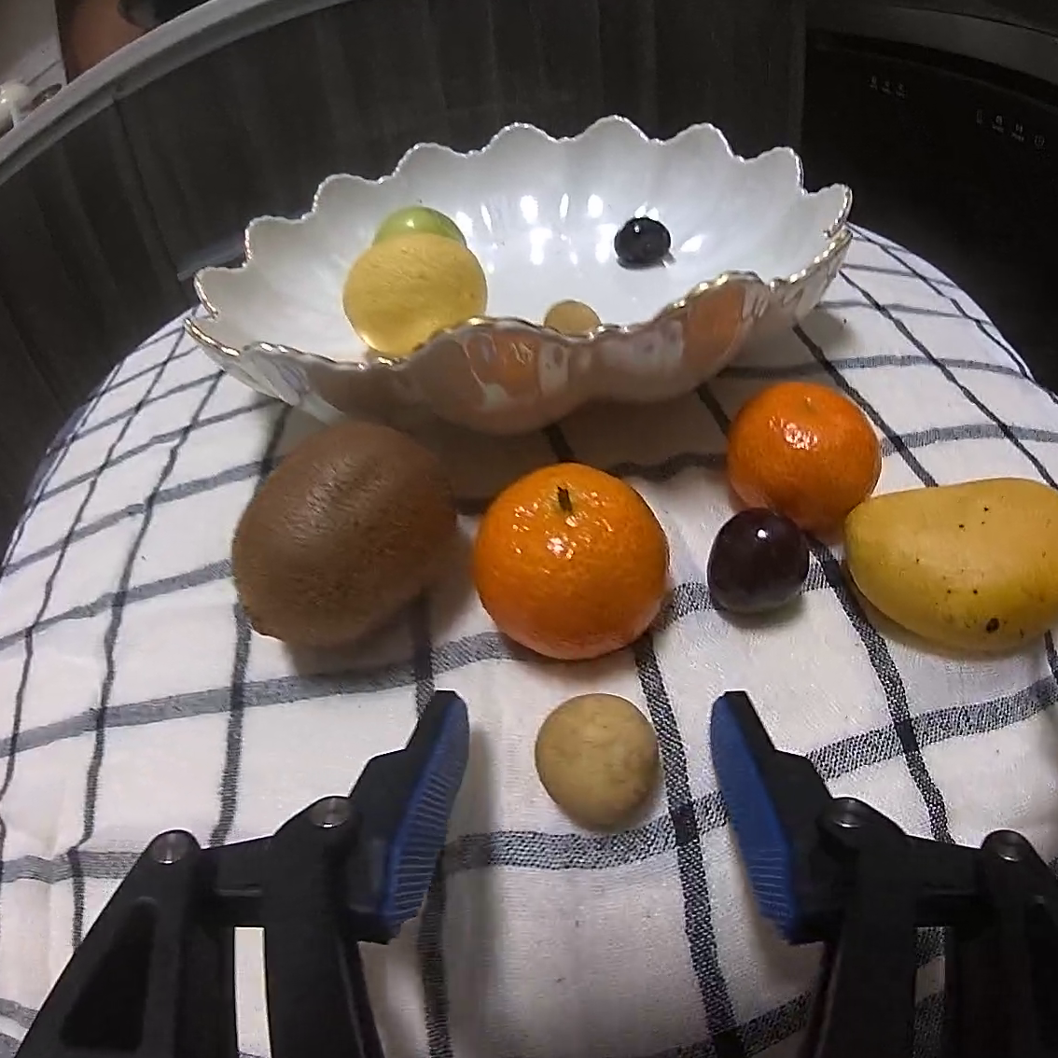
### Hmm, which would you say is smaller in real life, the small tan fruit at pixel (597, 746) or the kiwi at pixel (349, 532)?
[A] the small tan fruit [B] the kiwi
A

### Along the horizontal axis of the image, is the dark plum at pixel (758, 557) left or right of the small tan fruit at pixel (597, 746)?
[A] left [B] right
B

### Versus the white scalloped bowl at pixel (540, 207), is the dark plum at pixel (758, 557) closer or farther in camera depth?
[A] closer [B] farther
A

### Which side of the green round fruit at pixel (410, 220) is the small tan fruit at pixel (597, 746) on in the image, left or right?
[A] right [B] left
A

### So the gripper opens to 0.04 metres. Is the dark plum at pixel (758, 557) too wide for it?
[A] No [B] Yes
A

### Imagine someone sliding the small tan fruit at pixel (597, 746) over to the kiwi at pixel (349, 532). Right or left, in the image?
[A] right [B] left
B

